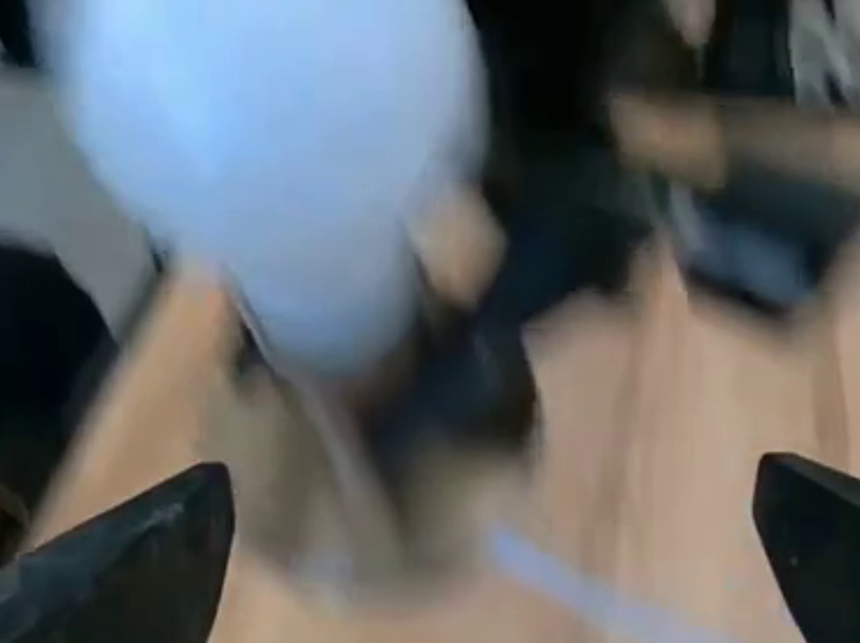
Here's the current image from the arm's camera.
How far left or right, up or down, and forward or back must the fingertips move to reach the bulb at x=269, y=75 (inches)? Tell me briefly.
Looks like 1 inch left, 2 inches up and 1 inch forward.
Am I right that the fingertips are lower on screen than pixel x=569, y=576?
No.
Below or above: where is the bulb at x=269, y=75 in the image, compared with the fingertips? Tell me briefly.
The bulb at x=269, y=75 appears above the fingertips in the image.
